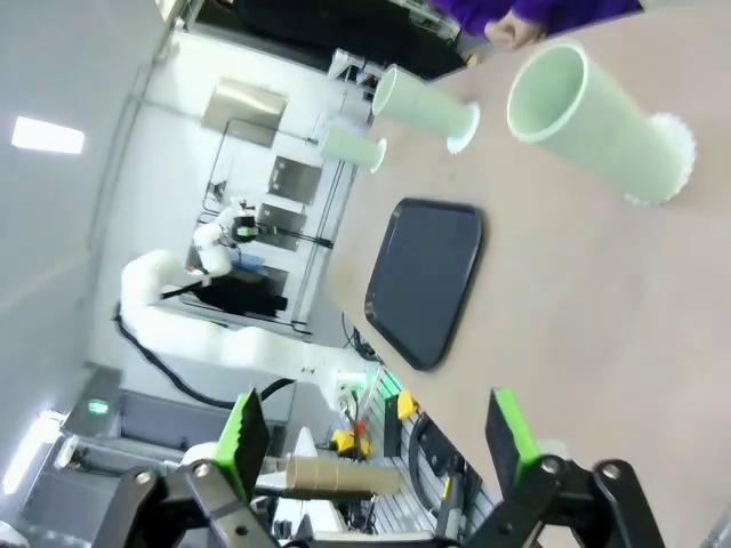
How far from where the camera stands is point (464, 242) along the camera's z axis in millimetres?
596

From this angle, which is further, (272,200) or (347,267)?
(272,200)

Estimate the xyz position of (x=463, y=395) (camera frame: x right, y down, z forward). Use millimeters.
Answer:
(121, 146, 526)

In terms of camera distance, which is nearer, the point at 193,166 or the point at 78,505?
the point at 78,505

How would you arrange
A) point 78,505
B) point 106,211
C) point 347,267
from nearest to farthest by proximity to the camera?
point 347,267
point 78,505
point 106,211

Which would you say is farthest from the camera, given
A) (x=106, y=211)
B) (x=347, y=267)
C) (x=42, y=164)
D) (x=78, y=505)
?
(x=106, y=211)

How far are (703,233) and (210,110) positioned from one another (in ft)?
14.114

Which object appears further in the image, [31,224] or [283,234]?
[283,234]

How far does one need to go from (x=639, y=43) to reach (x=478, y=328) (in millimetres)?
415

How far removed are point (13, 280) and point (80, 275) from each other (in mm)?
1404

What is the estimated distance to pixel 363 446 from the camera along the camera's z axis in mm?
1042

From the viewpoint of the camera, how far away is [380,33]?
205.2cm

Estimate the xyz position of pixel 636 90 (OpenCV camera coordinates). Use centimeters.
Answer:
(28.4, -20.8, 34.6)

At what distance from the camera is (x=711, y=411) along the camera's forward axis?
226 mm

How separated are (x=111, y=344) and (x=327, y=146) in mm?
4176

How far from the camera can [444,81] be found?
31.37 inches

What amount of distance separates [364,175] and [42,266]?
2.875 m

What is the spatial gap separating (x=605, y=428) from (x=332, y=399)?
88.4 cm

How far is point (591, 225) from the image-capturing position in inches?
15.33

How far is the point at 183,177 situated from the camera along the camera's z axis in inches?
149.60

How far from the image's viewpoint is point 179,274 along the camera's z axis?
1.162 metres

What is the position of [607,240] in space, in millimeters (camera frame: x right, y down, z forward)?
(234, -44, 366)

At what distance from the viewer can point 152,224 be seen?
3.817m
